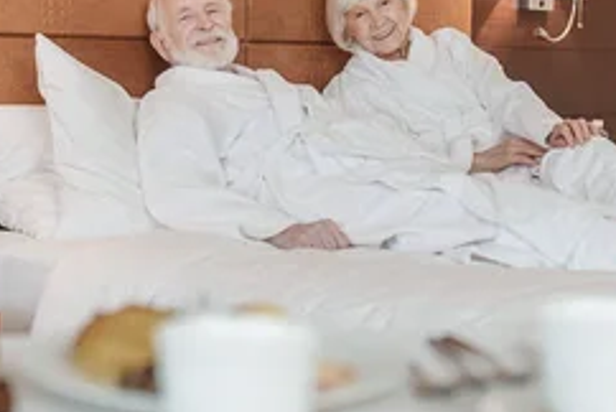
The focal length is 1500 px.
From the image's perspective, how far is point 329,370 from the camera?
3.63 ft

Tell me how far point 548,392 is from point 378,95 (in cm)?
302

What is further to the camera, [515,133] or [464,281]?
[515,133]

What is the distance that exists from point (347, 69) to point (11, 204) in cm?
114

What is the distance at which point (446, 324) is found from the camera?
96.3 inches

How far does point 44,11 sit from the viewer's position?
3.50 m

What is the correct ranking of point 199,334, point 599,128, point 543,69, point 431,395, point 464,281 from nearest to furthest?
point 199,334 < point 431,395 < point 464,281 < point 599,128 < point 543,69

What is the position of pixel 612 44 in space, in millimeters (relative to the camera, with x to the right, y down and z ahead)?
(1092, -581, 5362)

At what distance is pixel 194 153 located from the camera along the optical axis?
338cm

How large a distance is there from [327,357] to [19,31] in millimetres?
2415

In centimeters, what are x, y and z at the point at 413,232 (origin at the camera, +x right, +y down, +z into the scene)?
(22, 6, 321)

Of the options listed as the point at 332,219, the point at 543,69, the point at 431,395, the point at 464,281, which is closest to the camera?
the point at 431,395

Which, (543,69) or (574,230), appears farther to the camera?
(543,69)

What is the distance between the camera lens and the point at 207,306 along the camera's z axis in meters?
1.11

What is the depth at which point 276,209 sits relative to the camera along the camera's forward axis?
3.37 meters

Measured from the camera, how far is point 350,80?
4.04m

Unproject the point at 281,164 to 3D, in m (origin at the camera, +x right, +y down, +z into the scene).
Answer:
(-0.06, -0.10, 3.44)

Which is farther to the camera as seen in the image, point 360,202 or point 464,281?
point 360,202

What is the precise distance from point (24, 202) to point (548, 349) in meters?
2.43

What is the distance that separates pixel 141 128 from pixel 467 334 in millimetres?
2104

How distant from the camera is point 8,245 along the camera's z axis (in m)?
3.20

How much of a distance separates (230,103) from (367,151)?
0.35 meters

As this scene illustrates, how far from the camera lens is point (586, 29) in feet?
17.2
